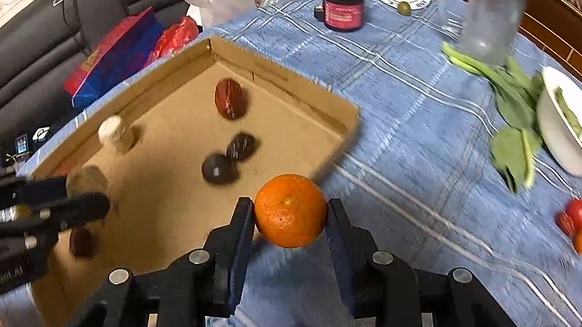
**Which side border of the image, left or right, has more space between it and the plastic pitcher near (485, 30)?
1. left
2. right**
1

**If a divider is placed between the plastic pitcher near (485, 30) and the orange near (289, 205), on which side of it in the image does the plastic pitcher near (485, 30) end up, left or right?
1. right
2. left**
1

